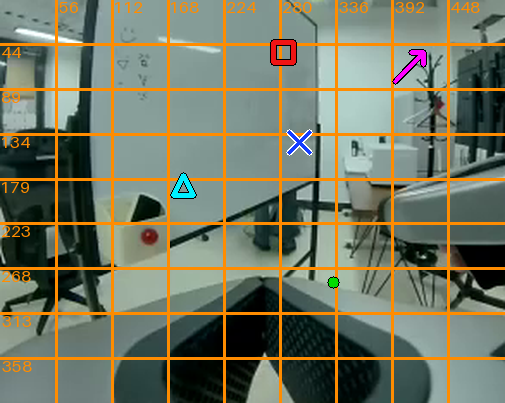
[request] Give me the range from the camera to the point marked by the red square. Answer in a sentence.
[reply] Relative to the camera, the point marked by the red square sits at a depth of 0.95 metres.
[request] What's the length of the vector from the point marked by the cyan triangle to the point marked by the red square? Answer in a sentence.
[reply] As the crow flies, the point marked by the cyan triangle to the point marked by the red square is 0.71 metres.
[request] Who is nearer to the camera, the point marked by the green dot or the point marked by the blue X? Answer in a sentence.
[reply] Between the point marked by the green dot and the point marked by the blue X, the one that comes first in depth is the point marked by the blue X.
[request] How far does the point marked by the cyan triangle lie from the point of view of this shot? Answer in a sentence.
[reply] In camera coordinates, the point marked by the cyan triangle has a depth of 0.66 metres.
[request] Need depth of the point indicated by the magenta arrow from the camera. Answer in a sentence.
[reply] Looking through the camera, the point indicated by the magenta arrow is about 2.52 metres away.
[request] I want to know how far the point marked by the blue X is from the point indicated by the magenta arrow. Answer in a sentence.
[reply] Going straight from the point marked by the blue X to the point indicated by the magenta arrow covers 2.80 metres.
